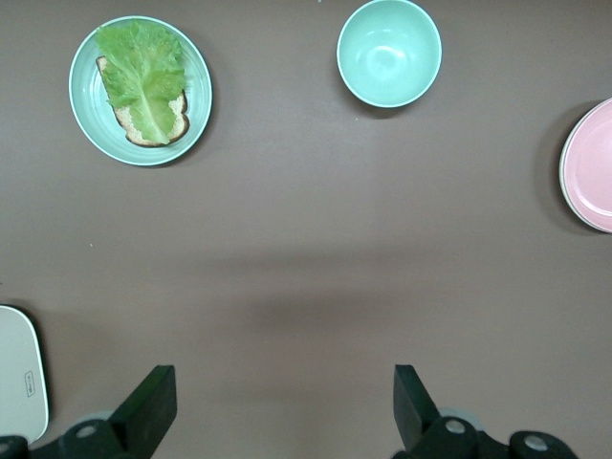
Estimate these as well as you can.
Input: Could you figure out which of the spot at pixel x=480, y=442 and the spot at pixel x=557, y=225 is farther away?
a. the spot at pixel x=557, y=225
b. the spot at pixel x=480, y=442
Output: a
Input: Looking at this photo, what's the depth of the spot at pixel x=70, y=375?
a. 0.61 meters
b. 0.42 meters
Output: a
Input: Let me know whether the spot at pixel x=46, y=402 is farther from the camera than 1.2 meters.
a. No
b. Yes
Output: a
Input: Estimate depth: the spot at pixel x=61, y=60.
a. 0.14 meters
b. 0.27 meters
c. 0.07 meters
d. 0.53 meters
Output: d
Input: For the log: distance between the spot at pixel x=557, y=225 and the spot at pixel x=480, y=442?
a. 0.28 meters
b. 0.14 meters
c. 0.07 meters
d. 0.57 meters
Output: d
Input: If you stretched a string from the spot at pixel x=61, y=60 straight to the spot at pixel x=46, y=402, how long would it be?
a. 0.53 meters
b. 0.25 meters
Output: a
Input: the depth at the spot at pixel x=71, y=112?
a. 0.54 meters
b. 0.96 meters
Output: a
